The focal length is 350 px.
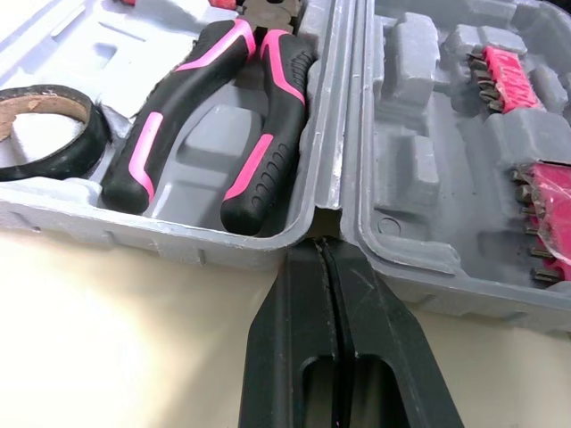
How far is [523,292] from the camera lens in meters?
0.087

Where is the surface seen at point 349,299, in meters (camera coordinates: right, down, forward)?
(0.011, 0.015, 0.064)

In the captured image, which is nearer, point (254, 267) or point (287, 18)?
point (254, 267)

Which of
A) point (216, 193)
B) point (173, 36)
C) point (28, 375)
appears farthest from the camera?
point (173, 36)

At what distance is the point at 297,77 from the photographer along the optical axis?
12.8 centimetres

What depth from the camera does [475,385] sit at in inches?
3.78

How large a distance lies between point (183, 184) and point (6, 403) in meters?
0.071

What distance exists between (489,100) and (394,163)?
0.190 feet

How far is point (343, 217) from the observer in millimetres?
90

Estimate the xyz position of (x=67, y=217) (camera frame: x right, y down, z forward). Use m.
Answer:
(-0.056, 0.001, 0.088)

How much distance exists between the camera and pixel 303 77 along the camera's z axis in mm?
130

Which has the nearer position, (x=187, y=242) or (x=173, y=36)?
(x=187, y=242)

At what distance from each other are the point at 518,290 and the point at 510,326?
23 mm

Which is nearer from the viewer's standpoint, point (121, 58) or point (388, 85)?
point (121, 58)

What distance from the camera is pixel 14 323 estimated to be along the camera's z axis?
93 millimetres

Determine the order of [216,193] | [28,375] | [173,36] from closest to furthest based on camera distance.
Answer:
1. [28,375]
2. [216,193]
3. [173,36]

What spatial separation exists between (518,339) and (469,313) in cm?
1.7

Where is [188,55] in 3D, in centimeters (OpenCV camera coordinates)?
(-3.8, -5.9, 13.1)

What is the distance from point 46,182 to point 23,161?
0.021 meters

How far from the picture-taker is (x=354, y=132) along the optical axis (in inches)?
4.22

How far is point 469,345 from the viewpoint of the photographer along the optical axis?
100 millimetres

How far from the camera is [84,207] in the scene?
86 millimetres

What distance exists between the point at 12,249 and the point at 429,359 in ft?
0.369
